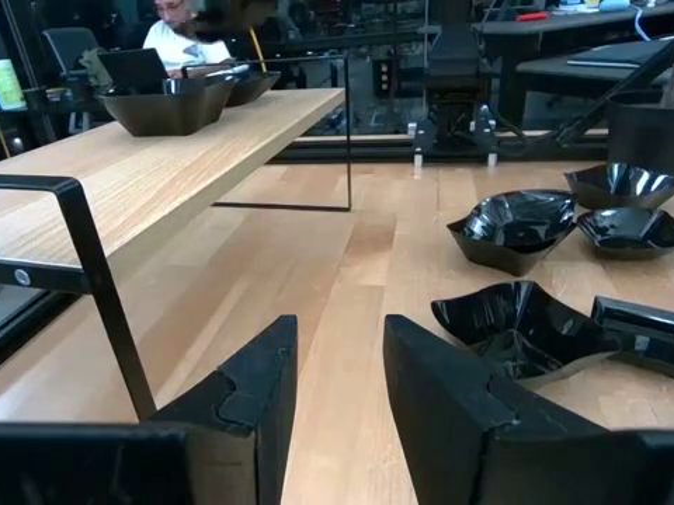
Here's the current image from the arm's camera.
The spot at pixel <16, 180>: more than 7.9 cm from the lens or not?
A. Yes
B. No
A

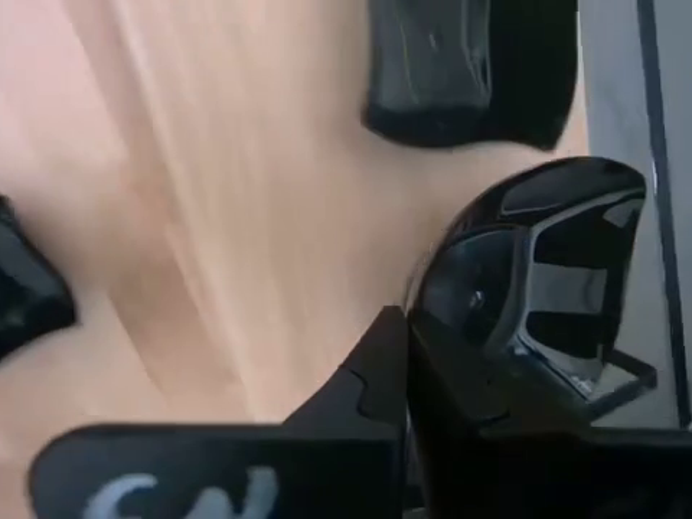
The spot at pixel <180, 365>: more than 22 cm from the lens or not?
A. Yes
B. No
A

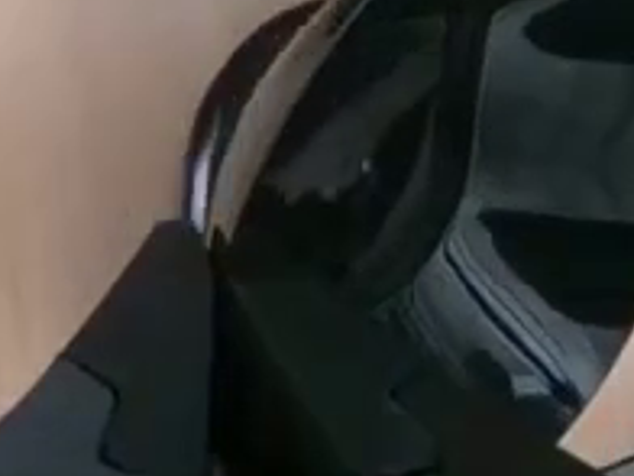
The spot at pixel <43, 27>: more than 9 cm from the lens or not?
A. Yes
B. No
A

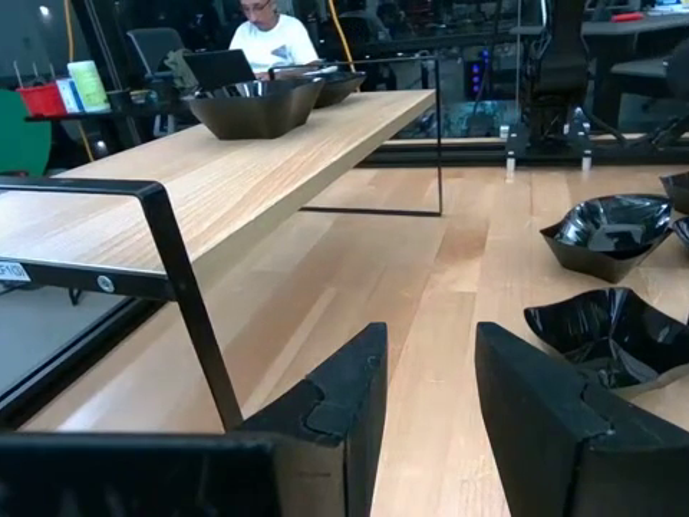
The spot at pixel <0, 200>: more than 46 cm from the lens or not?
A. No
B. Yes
A

